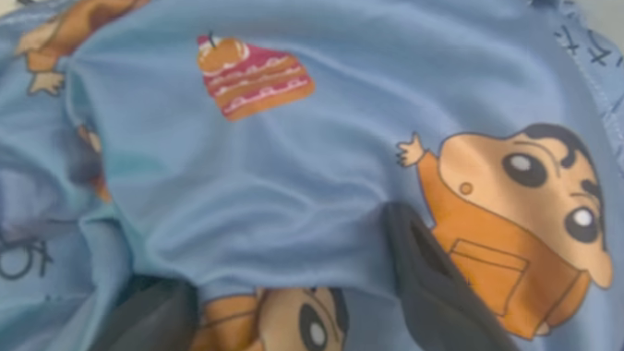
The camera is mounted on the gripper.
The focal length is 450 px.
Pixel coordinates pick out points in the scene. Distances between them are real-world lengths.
The Euclidean distance from the spot at pixel (193, 313) to the spot at pixel (504, 189) measures 2.7 inches.
In the depth comparison of the spot at pixel (383, 146) and the spot at pixel (493, 342), the closer one is the spot at pixel (493, 342).
The vector from the spot at pixel (66, 207) to the spot at pixel (581, 284) has a length of 4.2 inches.
The camera is separated from the spot at pixel (581, 284) by 3.8 inches.
The camera's distance to the spot at pixel (504, 189) comes out to 3.8 inches.
In this image, the depth of the spot at pixel (429, 254) is roughly 3.5 inches.
Seen from the camera, the spot at pixel (193, 313) lies at a depth of 3.3 inches.
The spot at pixel (66, 207) has a depth from the camera of 3.6 inches.
